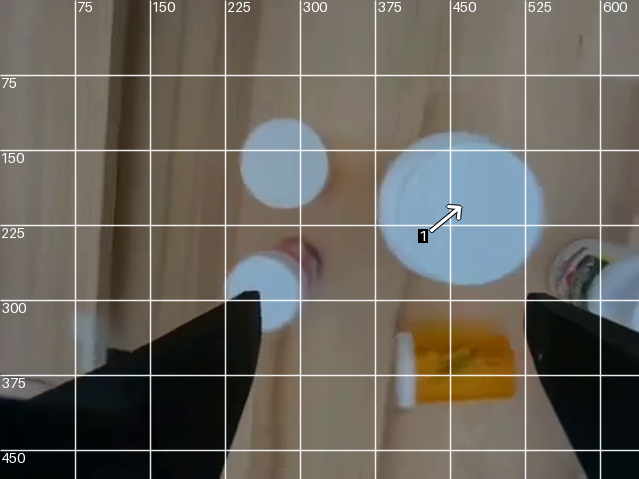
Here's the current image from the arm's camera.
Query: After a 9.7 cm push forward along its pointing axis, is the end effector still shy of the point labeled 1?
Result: Nope.
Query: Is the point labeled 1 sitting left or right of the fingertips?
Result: right
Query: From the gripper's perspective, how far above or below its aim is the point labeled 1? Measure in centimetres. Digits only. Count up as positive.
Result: +1.2
